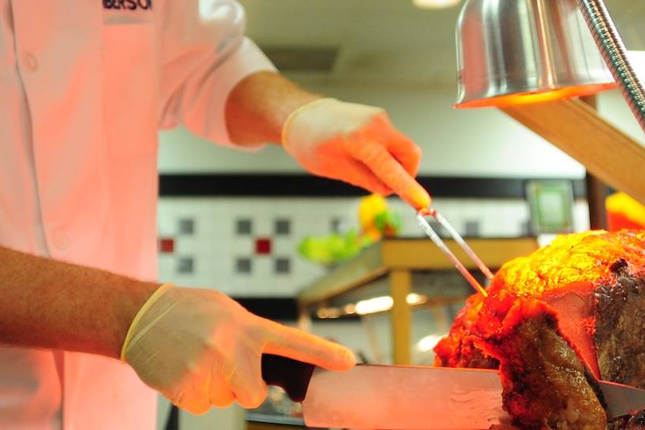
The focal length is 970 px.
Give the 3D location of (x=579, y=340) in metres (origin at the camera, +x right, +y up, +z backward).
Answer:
(0.30, -0.14, -1.16)

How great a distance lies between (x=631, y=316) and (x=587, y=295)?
6 centimetres

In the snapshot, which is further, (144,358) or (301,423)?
(301,423)

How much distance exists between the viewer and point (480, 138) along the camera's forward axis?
733 cm

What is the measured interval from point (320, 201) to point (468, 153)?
1.16 m

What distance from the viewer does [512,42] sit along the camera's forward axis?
1.03 metres

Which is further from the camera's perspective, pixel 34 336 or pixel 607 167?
pixel 607 167

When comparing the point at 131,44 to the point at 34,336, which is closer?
the point at 34,336

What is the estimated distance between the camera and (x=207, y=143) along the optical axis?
283 inches

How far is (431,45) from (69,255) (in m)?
5.17

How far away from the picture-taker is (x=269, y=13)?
5649mm

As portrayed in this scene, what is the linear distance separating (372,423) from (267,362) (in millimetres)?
143

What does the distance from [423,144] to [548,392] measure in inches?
246

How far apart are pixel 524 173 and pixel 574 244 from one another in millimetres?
6225

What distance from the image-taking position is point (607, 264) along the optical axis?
1.20m

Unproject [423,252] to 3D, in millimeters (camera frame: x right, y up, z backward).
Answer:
(345, -123, -3403)

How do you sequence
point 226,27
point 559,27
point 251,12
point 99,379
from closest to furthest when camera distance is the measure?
point 559,27 → point 99,379 → point 226,27 → point 251,12

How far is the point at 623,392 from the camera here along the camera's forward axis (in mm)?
1127

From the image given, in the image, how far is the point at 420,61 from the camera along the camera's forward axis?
264 inches

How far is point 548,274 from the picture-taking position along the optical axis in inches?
48.3

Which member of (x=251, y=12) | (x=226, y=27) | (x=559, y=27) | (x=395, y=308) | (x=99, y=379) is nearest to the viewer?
(x=559, y=27)

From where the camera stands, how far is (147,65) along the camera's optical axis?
167cm

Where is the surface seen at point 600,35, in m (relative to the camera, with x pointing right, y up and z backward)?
(0.24, 0.16, -0.86)
